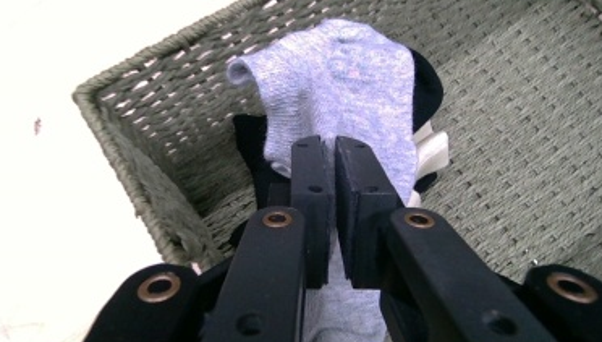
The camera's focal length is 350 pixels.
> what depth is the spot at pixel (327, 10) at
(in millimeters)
Approximately 218 millimeters.
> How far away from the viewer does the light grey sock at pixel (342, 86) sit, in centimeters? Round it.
Roughly 14 centimeters.
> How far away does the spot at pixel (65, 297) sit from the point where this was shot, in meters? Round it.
I'd estimate 0.25 meters.
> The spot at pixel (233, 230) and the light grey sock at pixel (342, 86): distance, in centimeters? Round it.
I'd say 15 centimeters.
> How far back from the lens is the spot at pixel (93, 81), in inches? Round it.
It's about 6 inches away.
